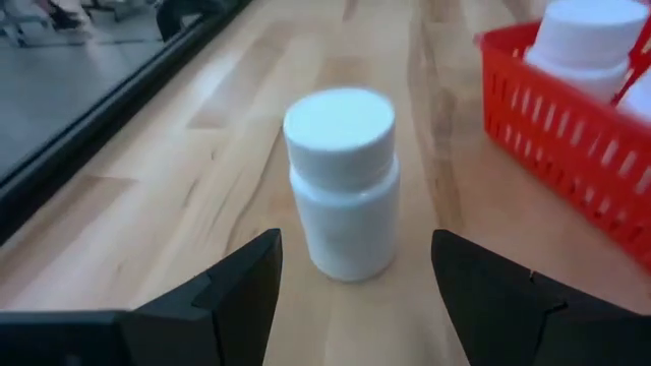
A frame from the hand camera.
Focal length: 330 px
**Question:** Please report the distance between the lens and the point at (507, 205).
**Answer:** It's roughly 15.9 cm from the lens.

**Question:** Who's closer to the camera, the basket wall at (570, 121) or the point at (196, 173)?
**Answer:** the basket wall at (570, 121)

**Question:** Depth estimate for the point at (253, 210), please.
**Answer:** About 17.5 cm from the camera.

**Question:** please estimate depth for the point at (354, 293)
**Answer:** Roughly 13.7 cm.

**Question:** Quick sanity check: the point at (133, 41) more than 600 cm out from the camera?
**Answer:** no

